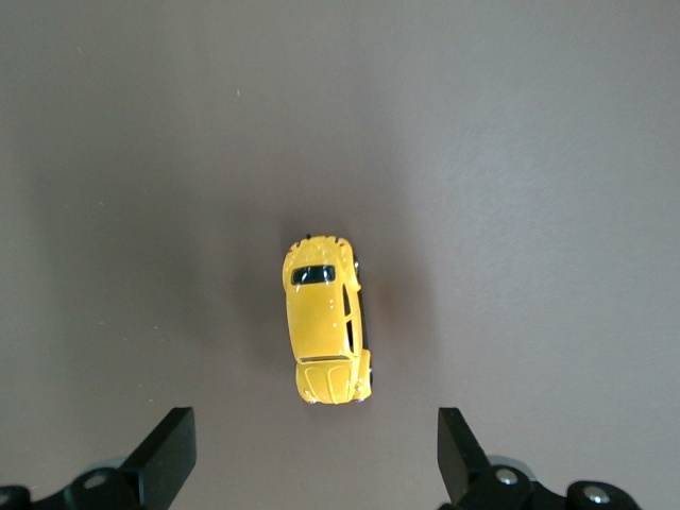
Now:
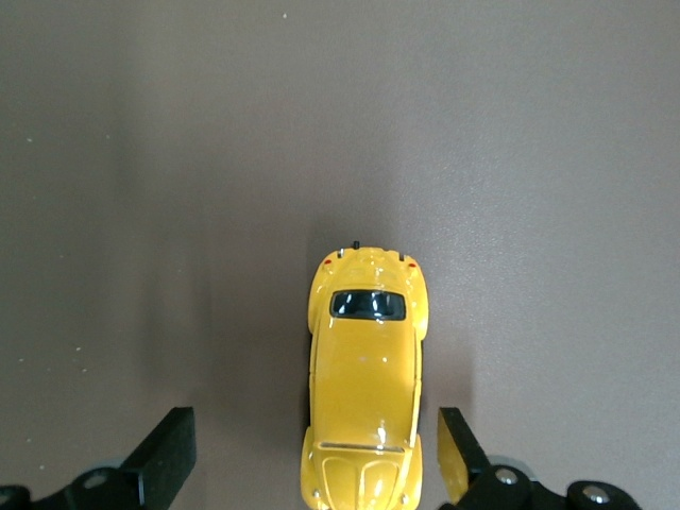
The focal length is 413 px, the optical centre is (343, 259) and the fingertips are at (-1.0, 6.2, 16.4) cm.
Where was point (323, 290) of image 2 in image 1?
[288, 269]
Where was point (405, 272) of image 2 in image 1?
[338, 250]
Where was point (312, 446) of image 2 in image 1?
[297, 362]
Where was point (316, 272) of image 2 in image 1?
[284, 258]
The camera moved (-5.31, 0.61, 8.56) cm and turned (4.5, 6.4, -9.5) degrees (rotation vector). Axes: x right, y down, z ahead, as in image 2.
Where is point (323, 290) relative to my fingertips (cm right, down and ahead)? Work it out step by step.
In image 1: (288, 269)
Lens distortion: small
Corrected for the turn = (288, 269) rotated by (-4.5, -6.4, 9.5) degrees = (236, 289)
Disparity in x = 236 − 323 = -87 px
Pixels from centre = 236 − 343 = -107 px
Depth = (focal length × move right − pixels from centre × move ahead) / disparity = (413 × (-5.31) − (-107) × 8.56) / (-87) = (-2193.03 − (-915.92)) / (-87) = -1277.11 / (-87) = 14.7 cm
Right of the camera = (x − centre x) × depth / focal length = (323 − 343) × 14.7 / 413 = -0.7 cm
Down from the camera = (y − centre y) × depth / focal length = (290 − 259) × 14.7 / 413 = 1.1 cm
From the fingertips = (right, down, depth) − fingertips = (-0.7, 1.1, 14.7) − (-1.0, 6.2, 16.4) = (0.3, -5.1, -1.7) cm
Between the fingers? no
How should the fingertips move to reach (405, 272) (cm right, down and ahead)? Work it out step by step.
In image 1: (338, 250)
Lens distortion: small
Corrected for the turn = (338, 250) rotated by (-4.5, -6.4, 9.5) degrees = (291, 278)
Disparity in x = 291 − 405 = -114 px
Pixels from centre = 291 − 343 = -52 px
Depth = (focal length × move right − pixels from centre × move ahead) / disparity = (413 × (-5.31) − (-52) × 8.56) / (-114) = (-2193.03 − (-445.12)) / (-114) = -1747.91 / (-114) = 15.3 cm
Right of the camera = (x − centre x) × depth / focal length = (405 − 343) × 15.3 / 413 = 2.3 cm
Down from the camera = (y − centre y) × depth / focal length = (272 − 259) × 15.3 / 413 = 0.5 cm
From the fingertips = (right, down, depth) − fingertips = (2.3, 0.5, 15.3) − (-1.0, 6.2, 16.4) = (3.3, -5.7, -1.1) cm
Between the fingers? no
